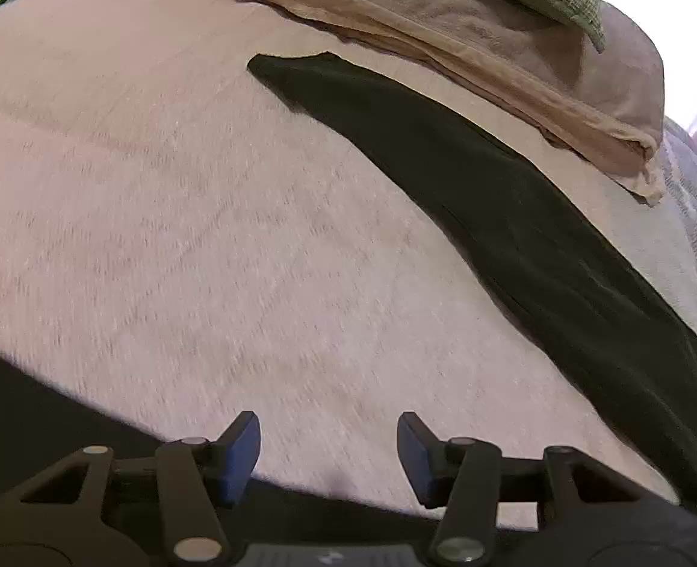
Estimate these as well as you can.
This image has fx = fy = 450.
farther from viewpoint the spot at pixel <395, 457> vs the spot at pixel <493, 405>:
The spot at pixel <493, 405>
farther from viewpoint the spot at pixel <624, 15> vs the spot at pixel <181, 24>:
The spot at pixel <624, 15>
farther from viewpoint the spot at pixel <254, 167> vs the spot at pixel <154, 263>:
The spot at pixel <254, 167>
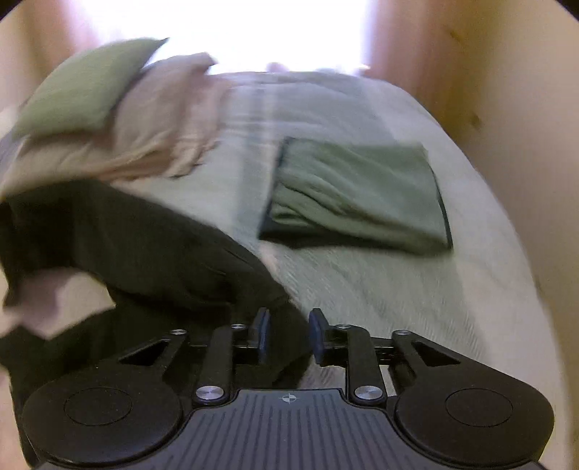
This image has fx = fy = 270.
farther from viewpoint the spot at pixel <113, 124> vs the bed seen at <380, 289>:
The spot at pixel <113, 124>
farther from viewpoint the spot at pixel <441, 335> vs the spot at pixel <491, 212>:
The spot at pixel <491, 212>
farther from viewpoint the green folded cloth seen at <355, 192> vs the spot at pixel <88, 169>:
The spot at pixel <88, 169>
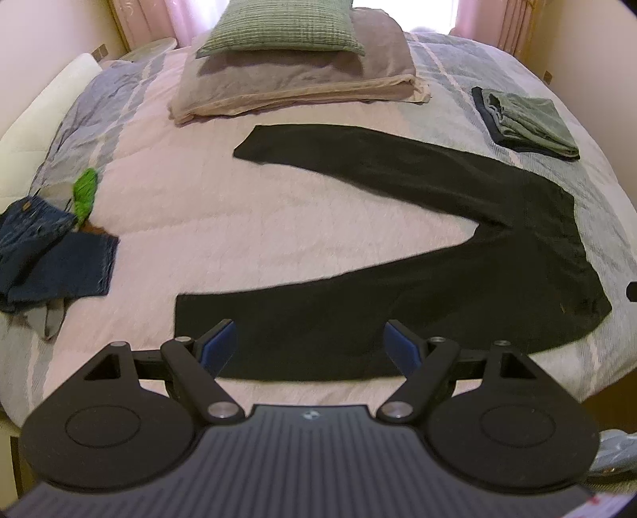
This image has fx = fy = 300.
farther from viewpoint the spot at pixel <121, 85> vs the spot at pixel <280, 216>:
The spot at pixel <121, 85>
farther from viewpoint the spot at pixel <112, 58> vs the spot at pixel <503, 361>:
The spot at pixel <112, 58>
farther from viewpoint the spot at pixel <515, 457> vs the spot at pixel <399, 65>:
The spot at pixel <399, 65>
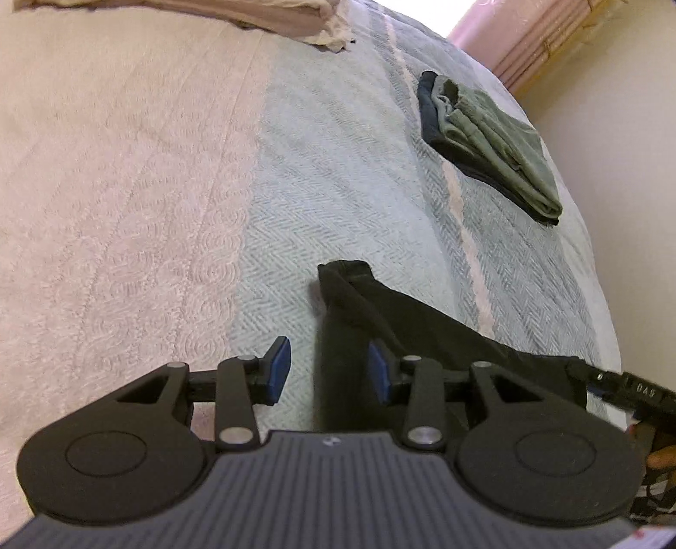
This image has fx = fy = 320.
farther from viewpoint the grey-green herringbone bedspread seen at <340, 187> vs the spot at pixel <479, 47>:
The spot at pixel <479, 47>
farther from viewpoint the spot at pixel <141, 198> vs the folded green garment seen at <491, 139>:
The folded green garment seen at <491, 139>
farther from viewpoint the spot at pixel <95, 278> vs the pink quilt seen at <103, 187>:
The pink quilt seen at <103, 187>
